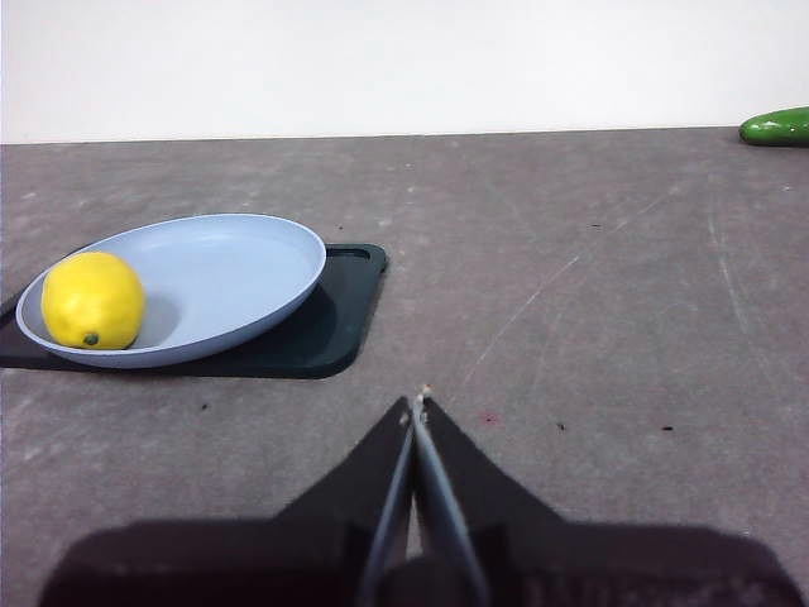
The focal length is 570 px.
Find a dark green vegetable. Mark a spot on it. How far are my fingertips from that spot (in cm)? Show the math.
Where the fingertips would meet: pixel (419, 438), depth: about 12.3 cm
Dark green vegetable: pixel (774, 124), depth: about 63.3 cm
Forward = object depth - fingertip depth = 63.3 - 12.3 = 51.0 cm
Right of the fingertips: about 39.7 cm
Down from the fingertips: about -22.6 cm
Distance = sqrt(forward^2 + right^2 + down^2) = sqrt(51.0^2 + 39.7^2 + (-22.6)^2) = 68.5 cm
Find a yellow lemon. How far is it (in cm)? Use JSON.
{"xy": [92, 302], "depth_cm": 32.4}
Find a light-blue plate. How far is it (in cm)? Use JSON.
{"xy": [242, 271], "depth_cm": 43.7}
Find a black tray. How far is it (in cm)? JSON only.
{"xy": [331, 323], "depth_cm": 37.9}
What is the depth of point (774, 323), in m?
0.36
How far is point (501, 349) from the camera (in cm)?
35.6
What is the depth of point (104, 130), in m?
0.80
